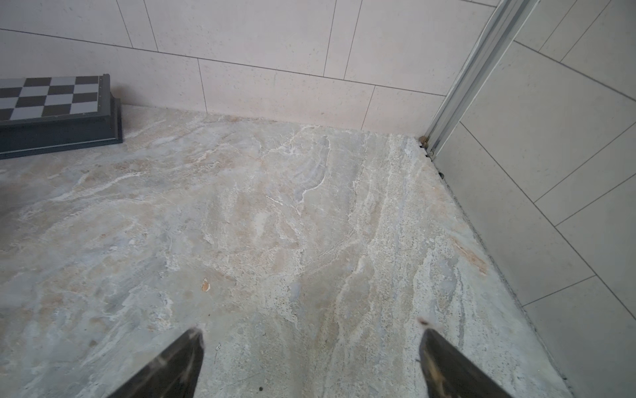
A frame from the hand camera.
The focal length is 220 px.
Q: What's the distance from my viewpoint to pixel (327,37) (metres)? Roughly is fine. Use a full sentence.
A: The picture puts pixel (327,37) at a depth of 0.36 metres.
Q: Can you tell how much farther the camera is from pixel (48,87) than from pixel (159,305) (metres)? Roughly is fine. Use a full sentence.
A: Pixel (48,87) is farther from the camera than pixel (159,305) by 0.12 metres.
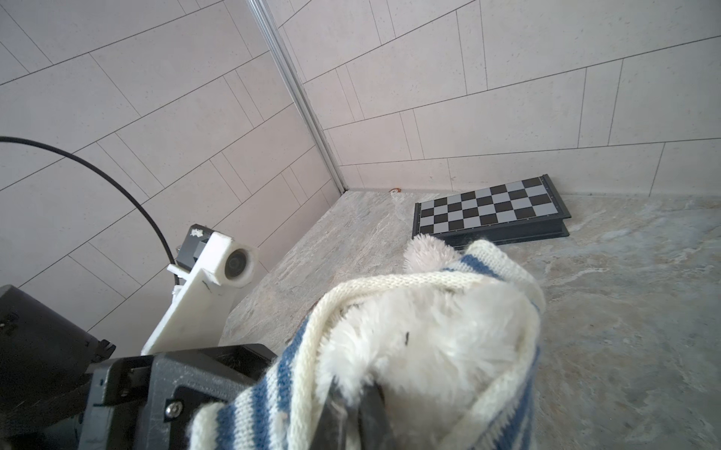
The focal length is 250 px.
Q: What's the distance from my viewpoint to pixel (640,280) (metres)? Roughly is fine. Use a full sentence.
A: The picture puts pixel (640,280) at a depth of 0.33 metres.
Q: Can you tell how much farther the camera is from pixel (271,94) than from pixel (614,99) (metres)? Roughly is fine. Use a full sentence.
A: Pixel (271,94) is farther from the camera than pixel (614,99) by 0.35 metres.
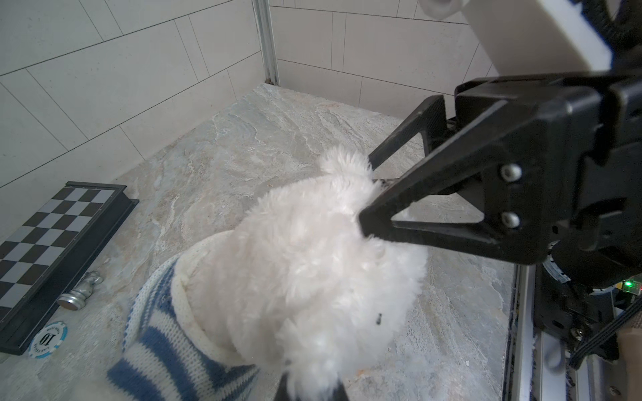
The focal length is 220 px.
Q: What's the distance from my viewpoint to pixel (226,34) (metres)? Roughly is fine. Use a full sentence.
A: The picture puts pixel (226,34) at a depth of 0.59 metres.
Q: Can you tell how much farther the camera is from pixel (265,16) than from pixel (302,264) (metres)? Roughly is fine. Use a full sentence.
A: Pixel (265,16) is farther from the camera than pixel (302,264) by 0.55 metres.
